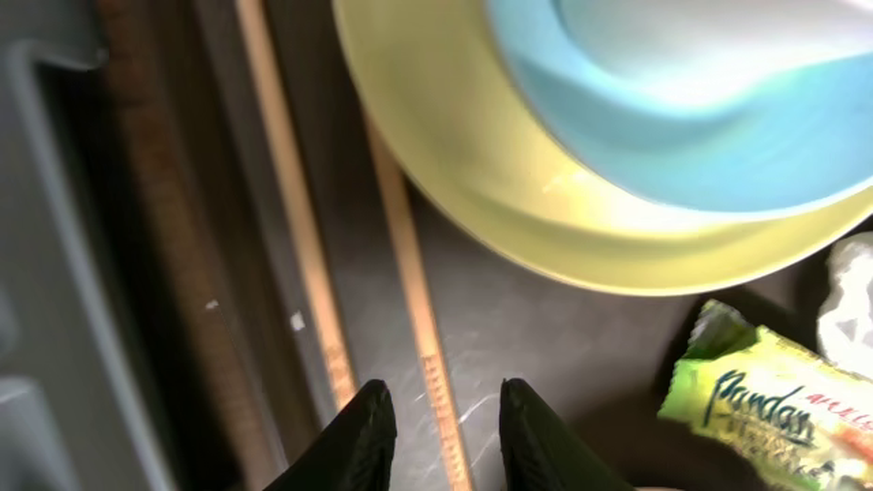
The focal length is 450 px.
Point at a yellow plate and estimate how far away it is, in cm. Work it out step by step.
Position in the image: (619, 244)
Edges: (348, 61), (782, 266)
Span in pixels = sqrt((782 - 348)^2 + (266 - 61)^2) = 480 px
Physical span: about 14.1 cm
Depth = focal length * physical span / span in pixels = 450 * 14.1 / 480 = 13.2 cm
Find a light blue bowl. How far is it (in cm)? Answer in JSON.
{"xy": [756, 156], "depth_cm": 12.3}
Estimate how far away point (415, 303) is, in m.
0.149
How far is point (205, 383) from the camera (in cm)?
15.2
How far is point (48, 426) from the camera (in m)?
0.096
